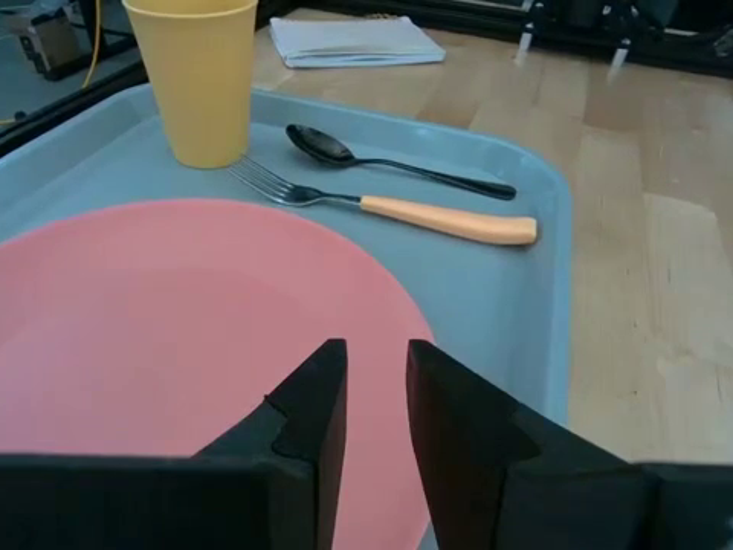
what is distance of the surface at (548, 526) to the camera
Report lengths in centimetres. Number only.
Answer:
5.0
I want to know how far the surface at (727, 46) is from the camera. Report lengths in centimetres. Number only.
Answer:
52.3
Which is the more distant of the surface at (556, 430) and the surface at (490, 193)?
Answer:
surface at (490, 193)
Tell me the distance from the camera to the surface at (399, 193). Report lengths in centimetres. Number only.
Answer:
34.8
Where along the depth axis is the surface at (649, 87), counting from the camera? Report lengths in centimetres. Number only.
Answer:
52.3
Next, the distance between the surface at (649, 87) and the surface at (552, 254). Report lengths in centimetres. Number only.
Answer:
35.1
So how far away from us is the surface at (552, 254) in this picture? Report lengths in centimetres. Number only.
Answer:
28.3
